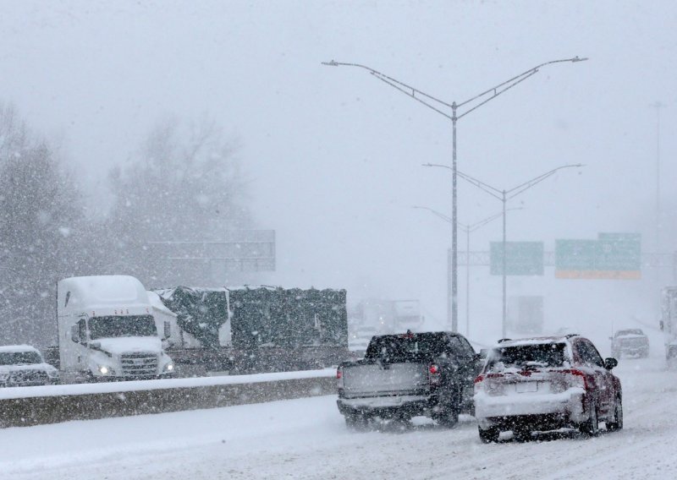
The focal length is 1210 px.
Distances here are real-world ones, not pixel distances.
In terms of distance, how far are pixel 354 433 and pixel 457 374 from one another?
200cm

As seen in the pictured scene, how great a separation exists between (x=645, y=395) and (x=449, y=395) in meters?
9.57

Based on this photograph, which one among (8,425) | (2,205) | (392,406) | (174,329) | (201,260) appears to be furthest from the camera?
(201,260)

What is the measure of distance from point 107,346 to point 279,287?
11.3 meters

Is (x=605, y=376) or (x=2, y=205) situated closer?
(x=605, y=376)

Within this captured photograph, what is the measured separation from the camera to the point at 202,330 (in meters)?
40.6

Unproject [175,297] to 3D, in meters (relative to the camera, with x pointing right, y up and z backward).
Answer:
(-5.46, -1.91, -40.66)

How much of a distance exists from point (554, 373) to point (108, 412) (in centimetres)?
642

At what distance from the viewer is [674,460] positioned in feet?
42.8

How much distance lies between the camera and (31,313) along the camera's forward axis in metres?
60.0

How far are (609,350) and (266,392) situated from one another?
5345 centimetres

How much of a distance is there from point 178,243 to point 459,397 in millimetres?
56528

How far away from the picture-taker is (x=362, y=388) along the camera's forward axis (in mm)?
19375

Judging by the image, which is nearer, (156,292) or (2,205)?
(156,292)

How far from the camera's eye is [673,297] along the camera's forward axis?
1854 inches

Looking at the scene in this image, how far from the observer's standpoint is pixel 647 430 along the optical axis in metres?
17.7

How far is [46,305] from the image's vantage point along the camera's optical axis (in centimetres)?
6072

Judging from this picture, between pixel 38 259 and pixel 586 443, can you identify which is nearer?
pixel 586 443

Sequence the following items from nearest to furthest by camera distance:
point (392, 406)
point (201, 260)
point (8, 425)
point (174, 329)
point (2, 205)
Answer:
1. point (8, 425)
2. point (392, 406)
3. point (174, 329)
4. point (2, 205)
5. point (201, 260)

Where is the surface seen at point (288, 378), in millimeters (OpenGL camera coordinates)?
(-951, -2658, -23297)

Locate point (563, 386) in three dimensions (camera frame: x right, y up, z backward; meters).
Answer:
(3.01, -1.97, -16.23)

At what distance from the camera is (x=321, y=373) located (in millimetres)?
25250

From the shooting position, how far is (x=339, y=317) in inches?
1741
